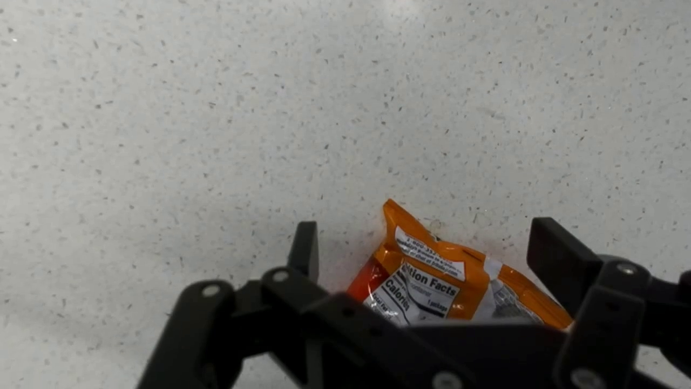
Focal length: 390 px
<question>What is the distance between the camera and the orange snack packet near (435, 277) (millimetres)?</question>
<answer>Close to 197 mm.</answer>
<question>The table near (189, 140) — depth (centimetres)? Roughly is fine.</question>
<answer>The depth is 21 cm.</answer>
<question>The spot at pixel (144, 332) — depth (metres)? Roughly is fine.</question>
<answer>Roughly 0.23 m.</answer>
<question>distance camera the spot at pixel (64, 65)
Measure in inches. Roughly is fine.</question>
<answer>It's about 8 in away.</answer>
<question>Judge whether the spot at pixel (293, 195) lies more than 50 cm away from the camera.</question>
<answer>no</answer>
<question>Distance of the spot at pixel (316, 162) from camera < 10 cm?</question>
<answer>no</answer>
